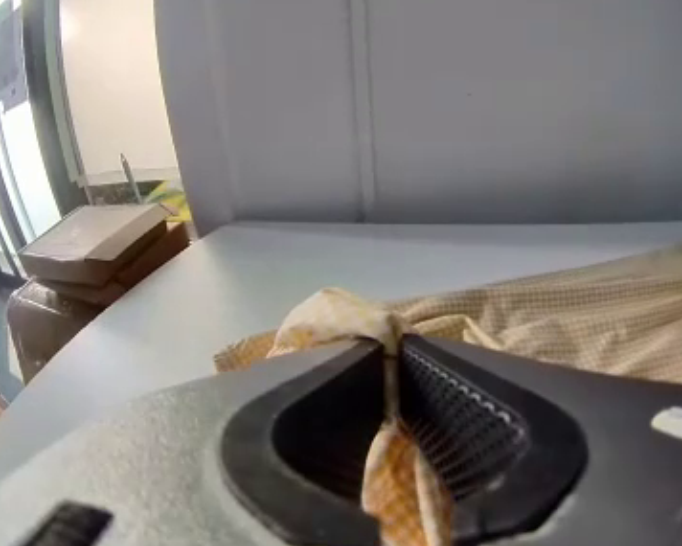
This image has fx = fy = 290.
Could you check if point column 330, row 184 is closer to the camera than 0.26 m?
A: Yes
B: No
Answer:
B
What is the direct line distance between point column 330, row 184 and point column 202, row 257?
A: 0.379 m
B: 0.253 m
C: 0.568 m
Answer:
B
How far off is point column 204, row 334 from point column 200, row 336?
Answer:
0.005 m
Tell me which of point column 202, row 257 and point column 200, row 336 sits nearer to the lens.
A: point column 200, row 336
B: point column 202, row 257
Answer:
A
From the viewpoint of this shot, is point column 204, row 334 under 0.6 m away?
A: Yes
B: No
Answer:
A
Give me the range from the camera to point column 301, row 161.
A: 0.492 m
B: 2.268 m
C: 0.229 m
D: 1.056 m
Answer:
A
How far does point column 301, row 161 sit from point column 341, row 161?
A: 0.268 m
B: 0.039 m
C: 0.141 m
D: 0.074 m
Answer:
D
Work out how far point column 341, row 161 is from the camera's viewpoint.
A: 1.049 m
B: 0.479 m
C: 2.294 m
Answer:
B
